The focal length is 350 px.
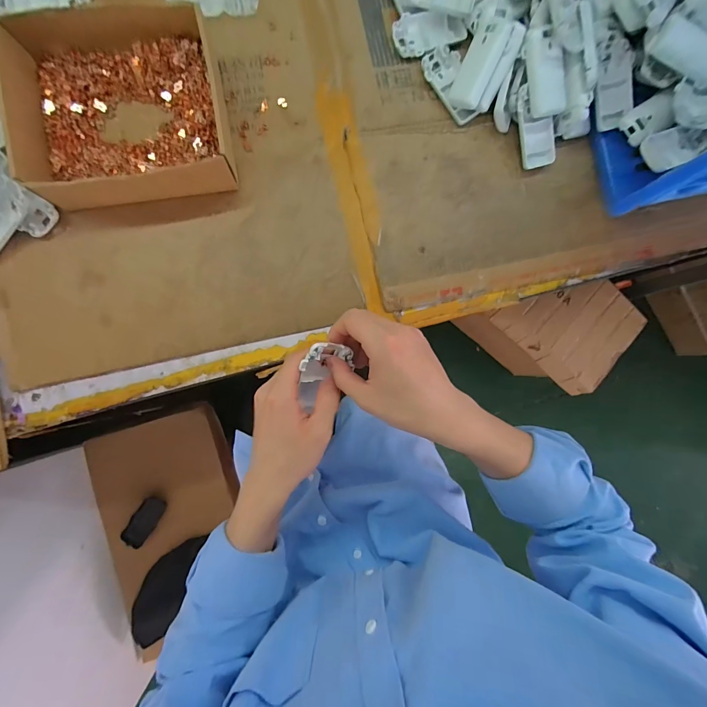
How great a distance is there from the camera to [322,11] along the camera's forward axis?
442 millimetres

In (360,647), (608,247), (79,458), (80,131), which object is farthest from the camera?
(79,458)

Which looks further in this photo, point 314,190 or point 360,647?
point 314,190

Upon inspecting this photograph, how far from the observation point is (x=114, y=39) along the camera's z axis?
1.301 feet

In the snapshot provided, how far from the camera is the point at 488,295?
46.2 centimetres

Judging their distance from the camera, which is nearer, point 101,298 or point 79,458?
point 101,298

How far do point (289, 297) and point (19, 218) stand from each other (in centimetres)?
31.5

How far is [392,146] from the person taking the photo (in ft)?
1.47

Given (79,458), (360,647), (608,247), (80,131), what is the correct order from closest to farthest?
(360,647), (80,131), (608,247), (79,458)

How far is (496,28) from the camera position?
409 millimetres

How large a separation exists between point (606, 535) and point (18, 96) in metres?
0.72

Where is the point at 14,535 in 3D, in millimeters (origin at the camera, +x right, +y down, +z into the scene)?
(-559, 300, 580)

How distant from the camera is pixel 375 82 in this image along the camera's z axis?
1.461ft

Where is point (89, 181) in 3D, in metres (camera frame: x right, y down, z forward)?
(-0.268, -0.175, 0.358)

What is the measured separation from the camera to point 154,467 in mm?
784

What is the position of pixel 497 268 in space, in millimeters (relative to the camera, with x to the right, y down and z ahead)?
(188, -111, 459)

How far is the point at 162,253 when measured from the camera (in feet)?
1.40

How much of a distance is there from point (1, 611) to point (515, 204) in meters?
0.97

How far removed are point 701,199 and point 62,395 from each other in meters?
0.85

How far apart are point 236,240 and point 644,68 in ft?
1.71

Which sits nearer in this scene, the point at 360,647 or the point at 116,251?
the point at 360,647

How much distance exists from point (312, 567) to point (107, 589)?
553 mm

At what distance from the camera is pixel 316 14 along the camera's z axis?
0.44m
